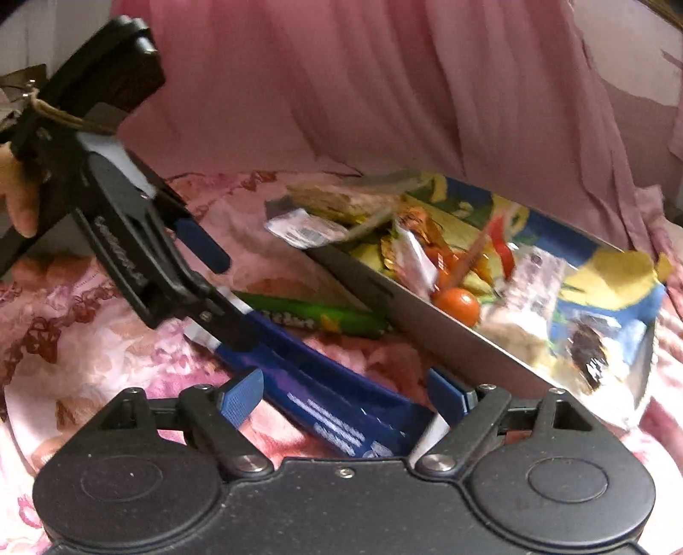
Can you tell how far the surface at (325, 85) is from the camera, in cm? Looks like 45.5 centimetres.
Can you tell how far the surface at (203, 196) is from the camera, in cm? Looks like 41.7 centimetres.
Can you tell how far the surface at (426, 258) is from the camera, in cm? Looks like 20.8 centimetres.
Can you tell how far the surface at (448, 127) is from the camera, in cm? Looks like 47.9 centimetres.
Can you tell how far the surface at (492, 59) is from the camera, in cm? Looks like 38.1 centimetres.
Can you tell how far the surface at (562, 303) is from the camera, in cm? Looks like 22.7 centimetres.
